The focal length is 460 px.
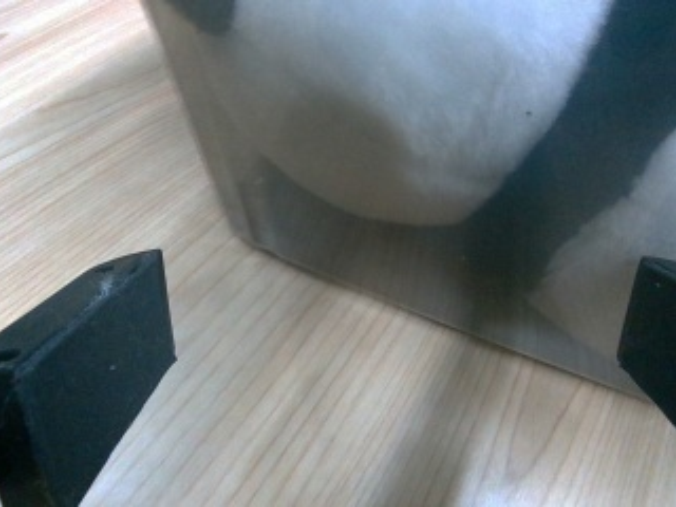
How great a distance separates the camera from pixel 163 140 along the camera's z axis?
19.3cm

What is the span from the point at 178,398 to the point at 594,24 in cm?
13.4

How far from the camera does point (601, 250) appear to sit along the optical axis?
0.295 ft

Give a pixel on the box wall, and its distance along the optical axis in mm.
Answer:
(360, 254), 135 mm

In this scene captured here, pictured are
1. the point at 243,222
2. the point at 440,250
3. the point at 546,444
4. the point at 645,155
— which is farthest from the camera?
the point at 243,222

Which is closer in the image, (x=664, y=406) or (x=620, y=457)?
(x=664, y=406)

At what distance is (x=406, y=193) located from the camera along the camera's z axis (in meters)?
0.099

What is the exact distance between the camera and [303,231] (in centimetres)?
14.3

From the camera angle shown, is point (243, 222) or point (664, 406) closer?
point (664, 406)

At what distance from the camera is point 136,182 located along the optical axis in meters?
0.179

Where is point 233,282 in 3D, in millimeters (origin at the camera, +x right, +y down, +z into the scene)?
(-36, 10, 158)

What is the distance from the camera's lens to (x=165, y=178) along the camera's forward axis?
182 mm

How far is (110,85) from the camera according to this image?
0.210 metres

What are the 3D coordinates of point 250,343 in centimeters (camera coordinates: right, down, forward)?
(-2.8, 2.8, 14.6)

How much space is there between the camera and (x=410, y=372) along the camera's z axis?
0.144 metres

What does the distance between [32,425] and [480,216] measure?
0.084 meters

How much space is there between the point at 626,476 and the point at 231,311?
130 mm

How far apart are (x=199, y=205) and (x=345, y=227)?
0.075 meters

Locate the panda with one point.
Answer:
[412,117]
